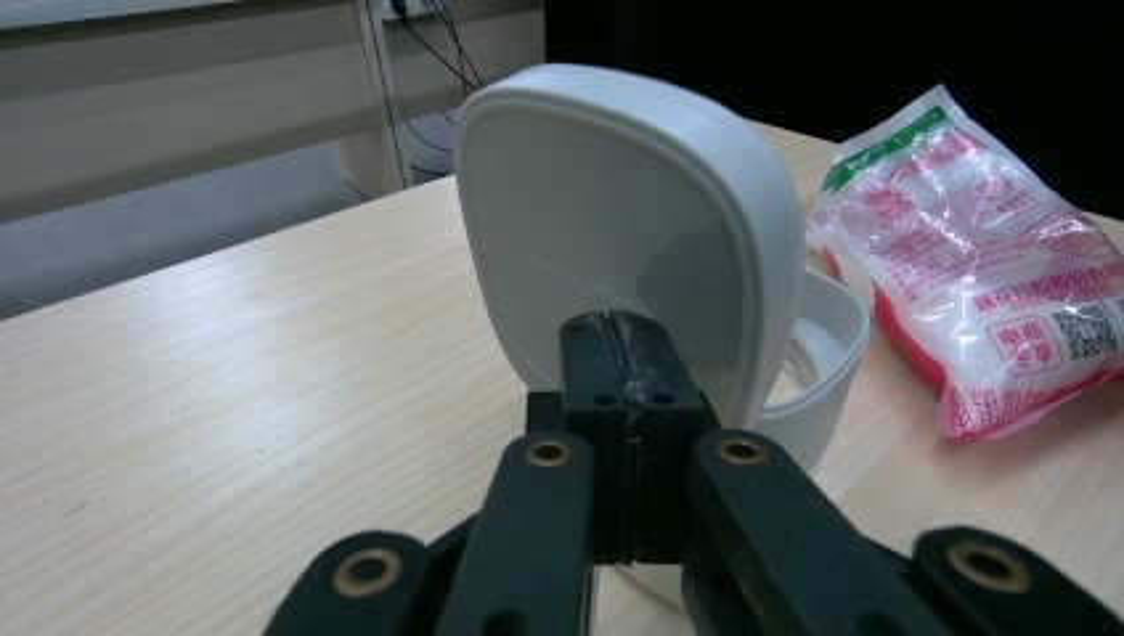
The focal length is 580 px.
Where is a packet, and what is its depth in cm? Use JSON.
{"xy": [982, 268], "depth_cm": 26.7}
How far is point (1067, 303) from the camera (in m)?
0.25
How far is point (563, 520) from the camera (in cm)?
6.0
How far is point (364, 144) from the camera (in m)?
1.80
